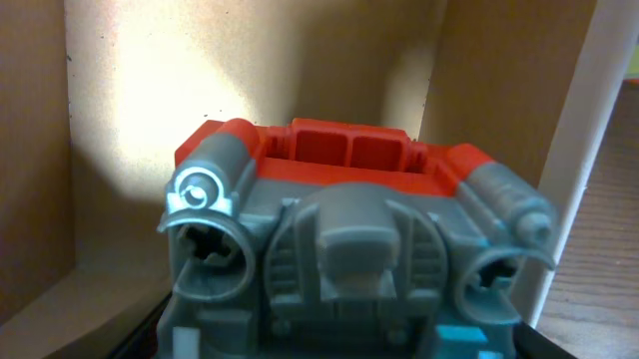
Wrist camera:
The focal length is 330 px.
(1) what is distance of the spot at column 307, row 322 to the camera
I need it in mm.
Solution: 68 millimeters
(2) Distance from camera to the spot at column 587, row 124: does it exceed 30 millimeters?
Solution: Yes
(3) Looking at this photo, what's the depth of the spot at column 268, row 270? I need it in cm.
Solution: 6.4 centimeters
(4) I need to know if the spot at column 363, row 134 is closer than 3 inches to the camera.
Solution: No
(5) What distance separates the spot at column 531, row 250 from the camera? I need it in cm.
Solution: 6.1 centimeters
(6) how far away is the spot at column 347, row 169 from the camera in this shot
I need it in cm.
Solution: 8.3 centimeters
